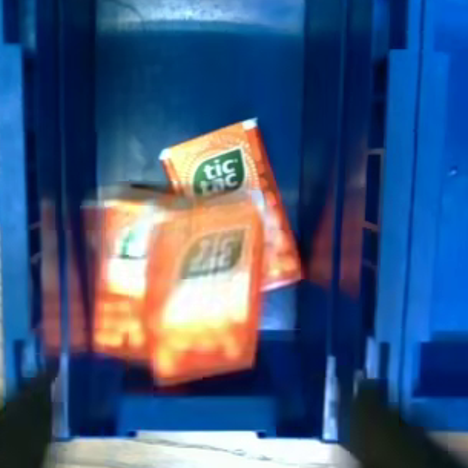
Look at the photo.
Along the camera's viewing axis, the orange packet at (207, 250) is 15.3 cm out.
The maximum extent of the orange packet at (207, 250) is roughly 5.6 cm.
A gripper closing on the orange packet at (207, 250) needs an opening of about 3.4 cm.
